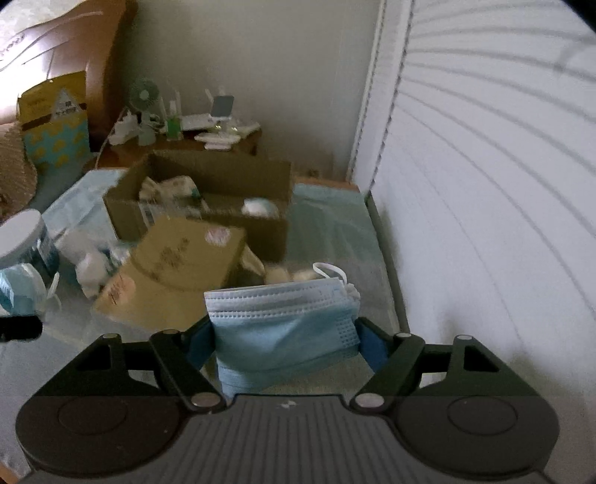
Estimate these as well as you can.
What depth would a depth sensor at the camera report for the spot at pixel x=257, y=34 in cm? The spot at pixel x=257, y=34 sits about 68.7 centimeters away.
Can you tell how far the spot at pixel x=176, y=238 is from the camera in cm? I'd say 23.5 centimeters.
How much farther into the scene does the spot at pixel x=231, y=209 lie than the spot at pixel x=437, y=244 in cm? The spot at pixel x=231, y=209 sits 13.6 centimeters further back.
Quick one: depth of the spot at pixel x=101, y=277 in cm? Estimated at 23.8 centimeters.
